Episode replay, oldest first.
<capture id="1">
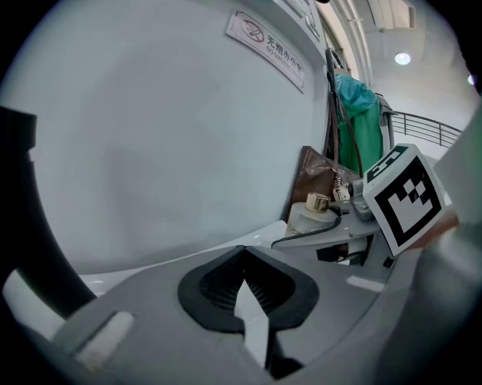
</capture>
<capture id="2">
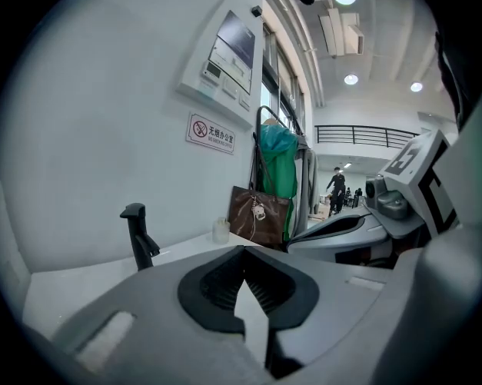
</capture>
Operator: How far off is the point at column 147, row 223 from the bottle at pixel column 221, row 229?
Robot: About 242 millimeters, straight-line.
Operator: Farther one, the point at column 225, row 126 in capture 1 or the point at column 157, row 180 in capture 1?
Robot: The more distant is the point at column 225, row 126 in capture 1.
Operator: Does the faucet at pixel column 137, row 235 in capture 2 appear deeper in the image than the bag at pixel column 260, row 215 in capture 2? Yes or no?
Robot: No.
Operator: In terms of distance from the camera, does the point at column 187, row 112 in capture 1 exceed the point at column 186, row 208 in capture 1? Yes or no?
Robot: No.
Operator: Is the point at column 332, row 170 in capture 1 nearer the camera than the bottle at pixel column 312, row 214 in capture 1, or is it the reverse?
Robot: Looks like the bottle at pixel column 312, row 214 in capture 1.
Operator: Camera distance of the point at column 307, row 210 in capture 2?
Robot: The camera is 668 millimeters from the point at column 307, row 210 in capture 2.
